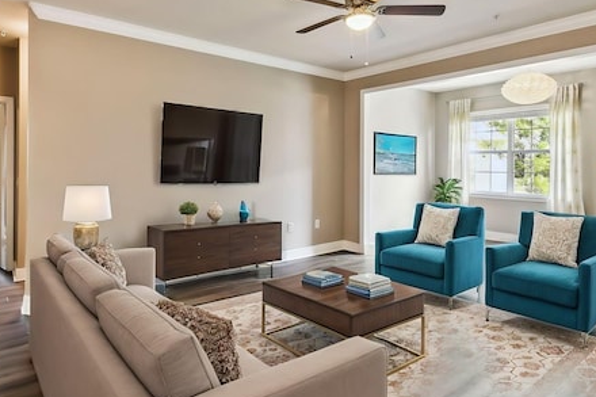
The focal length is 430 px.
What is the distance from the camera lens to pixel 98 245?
299 centimetres

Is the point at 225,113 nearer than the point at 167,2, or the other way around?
the point at 167,2

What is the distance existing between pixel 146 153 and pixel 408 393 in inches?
137

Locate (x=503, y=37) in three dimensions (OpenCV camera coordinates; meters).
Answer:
(2.23, -1.75, 4.50)

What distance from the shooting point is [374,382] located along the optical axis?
1580 millimetres

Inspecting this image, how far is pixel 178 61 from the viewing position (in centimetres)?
481

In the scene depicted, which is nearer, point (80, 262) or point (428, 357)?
point (80, 262)

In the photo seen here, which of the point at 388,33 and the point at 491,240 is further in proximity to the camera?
the point at 491,240

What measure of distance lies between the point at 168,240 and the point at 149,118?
135 cm

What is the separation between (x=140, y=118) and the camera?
4584mm

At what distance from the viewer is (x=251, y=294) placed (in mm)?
4442

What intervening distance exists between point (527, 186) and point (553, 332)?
14.5ft

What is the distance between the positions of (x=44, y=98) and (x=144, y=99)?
3.11 ft

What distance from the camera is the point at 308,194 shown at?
6218mm

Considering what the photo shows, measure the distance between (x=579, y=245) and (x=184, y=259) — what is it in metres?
3.62

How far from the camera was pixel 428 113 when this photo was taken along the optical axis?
800cm

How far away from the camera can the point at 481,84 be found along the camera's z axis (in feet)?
24.3

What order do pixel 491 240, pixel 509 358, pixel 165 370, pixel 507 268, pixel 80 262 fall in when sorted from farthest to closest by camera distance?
pixel 491 240 > pixel 507 268 > pixel 509 358 > pixel 80 262 > pixel 165 370

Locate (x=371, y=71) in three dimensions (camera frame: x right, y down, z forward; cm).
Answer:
(107, -186, 610)

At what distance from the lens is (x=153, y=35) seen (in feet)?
15.0

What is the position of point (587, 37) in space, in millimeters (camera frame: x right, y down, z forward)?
(2755, -1537, 3937)

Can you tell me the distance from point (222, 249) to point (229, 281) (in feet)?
1.28

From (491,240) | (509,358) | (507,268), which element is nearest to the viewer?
(509,358)
